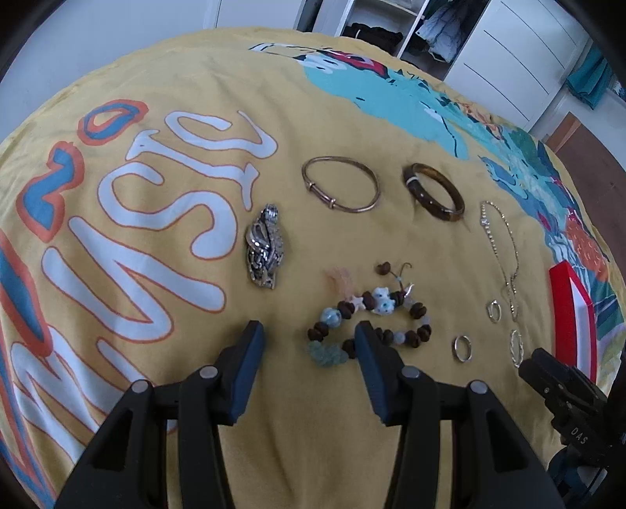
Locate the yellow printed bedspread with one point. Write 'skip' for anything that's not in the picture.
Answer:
(297,442)
